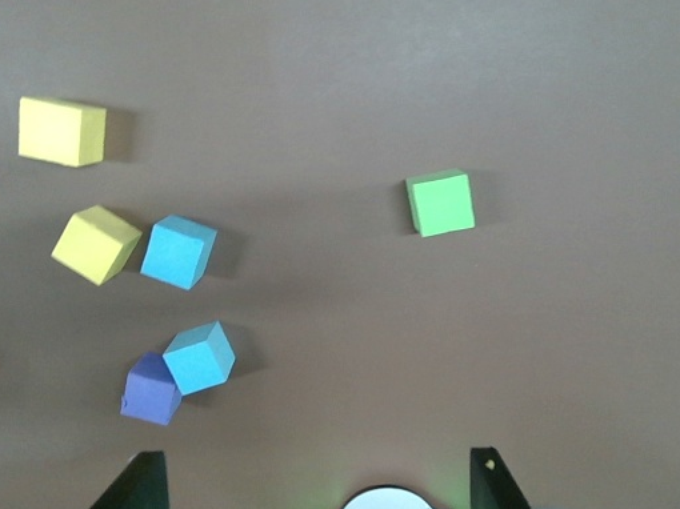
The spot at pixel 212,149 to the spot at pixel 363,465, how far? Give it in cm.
I get 47.2 centimetres.
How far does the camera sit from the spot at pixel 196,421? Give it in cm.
That's 71.0 centimetres.
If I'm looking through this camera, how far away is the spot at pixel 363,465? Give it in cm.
About 72.0 centimetres from the camera.
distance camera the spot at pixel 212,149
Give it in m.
Estimated at 0.608 metres.
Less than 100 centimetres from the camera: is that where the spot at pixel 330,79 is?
Yep.
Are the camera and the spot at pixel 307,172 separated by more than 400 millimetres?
Yep.
